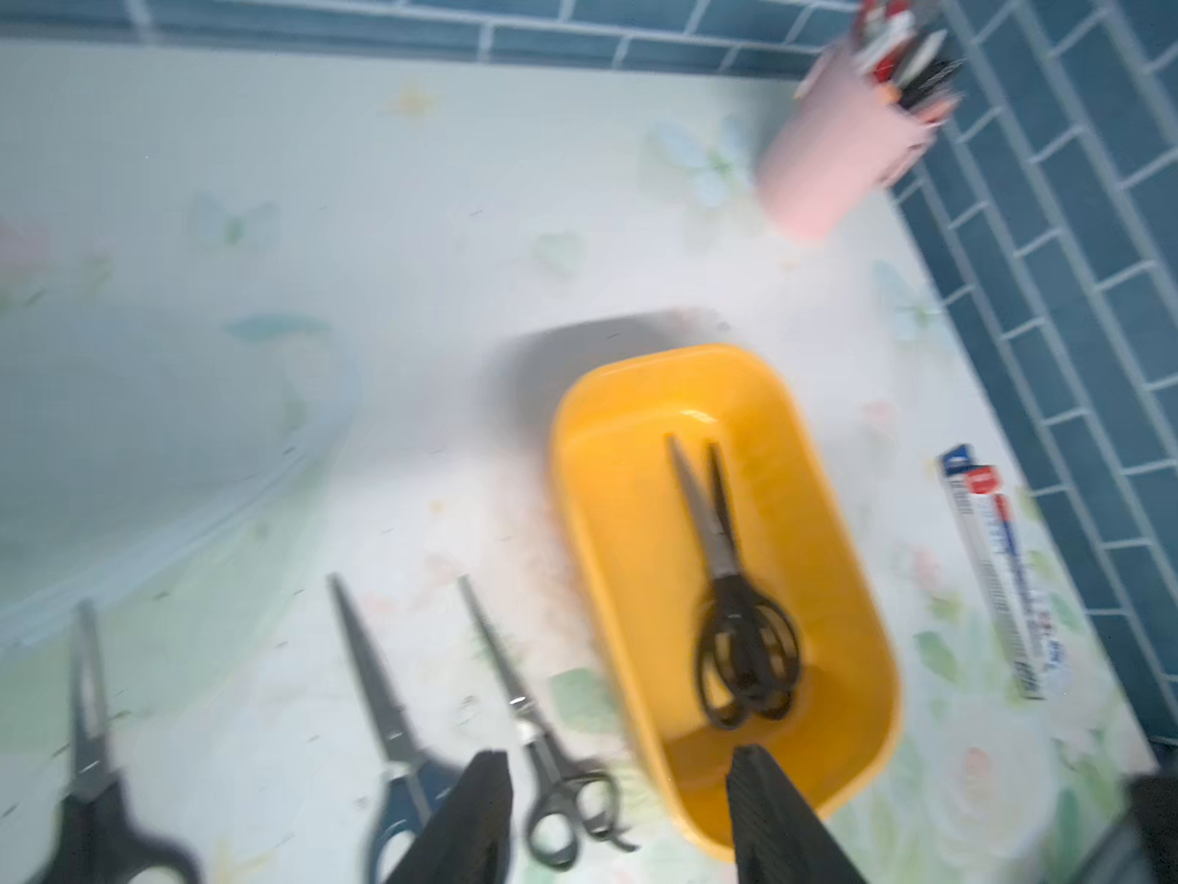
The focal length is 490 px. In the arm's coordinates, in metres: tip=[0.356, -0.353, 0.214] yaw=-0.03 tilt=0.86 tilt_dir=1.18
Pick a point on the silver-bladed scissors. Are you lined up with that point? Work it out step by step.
Silver-bladed scissors: at (422, 781)
Going straight down, the gripper lands at: (481, 682)
Offset right in the image ≈ -0.026 m
Offset up in the image ≈ -0.043 m
Image right, in the arm's axes = (cos(yaw), sin(yaw)) = (cos(-0.03), sin(-0.03)) = (1.000, -0.030)
Image up, in the arm's axes = (-sin(yaw), cos(yaw)) = (0.030, 1.000)
Move = offset right × image right + offset up × image up = -0.026 × (1.000, -0.030) + (-0.043) × (0.030, 1.000) = (-0.027, -0.042) m
Goal = tip + move = (0.356, -0.353) + (-0.027, -0.042) = (0.329, -0.395) m
Distance to move = √((-0.027)² + (-0.042)²) = 0.050 m
Lined up (within 0.02 m)? 0.050 ≥ 0.02, so no
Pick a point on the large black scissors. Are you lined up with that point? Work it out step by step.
Large black scissors: at (579, 793)
Going straight down, the gripper lands at: (481, 682)
Offset right in the image ≈ 0.056 m
Offset up in the image ≈ -0.054 m
Image right, in the arm's axes = (cos(yaw), sin(yaw)) = (cos(-0.03), sin(-0.03)) = (1.000, -0.030)
Image up, in the arm's axes = (-sin(yaw), cos(yaw)) = (0.030, 1.000)
Move = offset right × image right + offset up × image up = 0.056 × (1.000, -0.030) + (-0.054) × (0.030, 1.000) = (0.054, -0.056) m
Goal = tip + move = (0.356, -0.353) + (0.054, -0.056) = (0.410, -0.409) m
Distance to move = √(0.054² + (-0.056)²) = 0.078 m
Lined up (within 0.02 m)? 0.078 ≥ 0.02, so no
